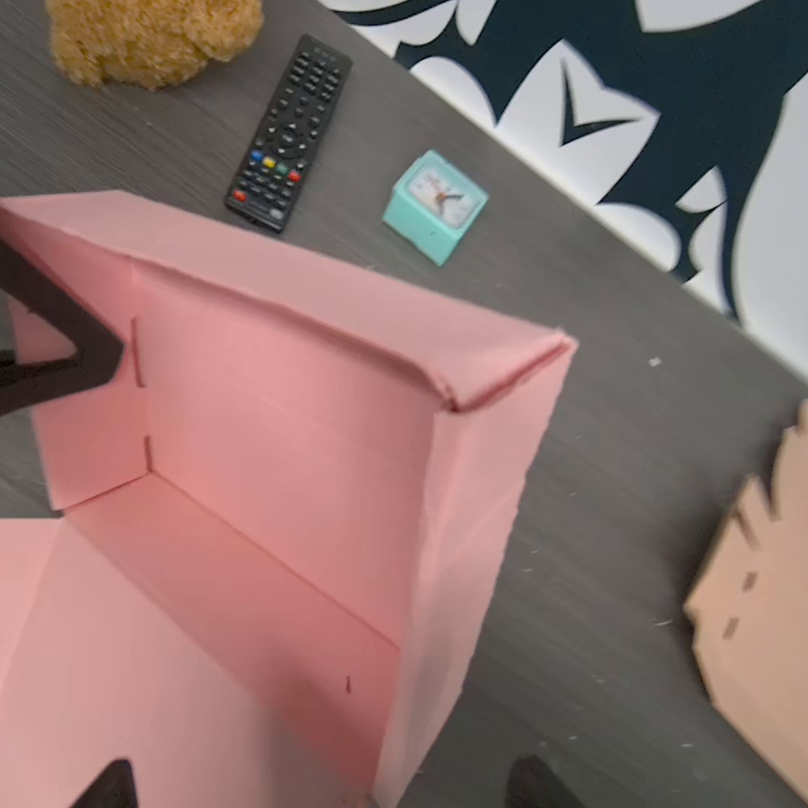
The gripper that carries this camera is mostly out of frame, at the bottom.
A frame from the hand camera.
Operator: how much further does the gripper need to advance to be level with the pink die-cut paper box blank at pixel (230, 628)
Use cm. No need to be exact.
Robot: 7 cm
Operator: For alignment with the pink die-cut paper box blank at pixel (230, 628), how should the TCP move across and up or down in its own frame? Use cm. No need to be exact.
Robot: 3 cm left, 3 cm down
